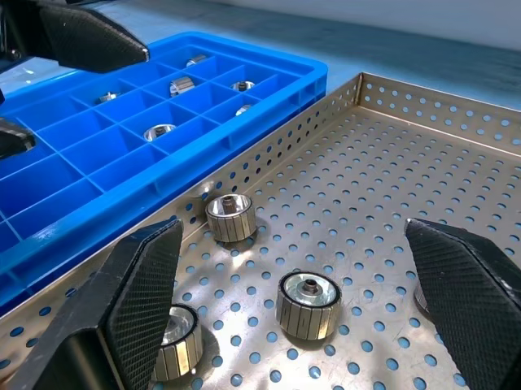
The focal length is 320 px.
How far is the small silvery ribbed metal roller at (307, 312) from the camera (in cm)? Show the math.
Physical size ≈ 3.7 cm
Edge pixels: (306, 339), (311, 272)
Size in the image = sqrt((311 - 306)^2 + (339 - 272)^2) = 67 px
Depth = focal length * physical size / size in the image = 320 * 3.7 / 67 = 17.7 cm
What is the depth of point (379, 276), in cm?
21.3
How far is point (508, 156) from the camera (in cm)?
29.5
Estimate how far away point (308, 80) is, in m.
0.310
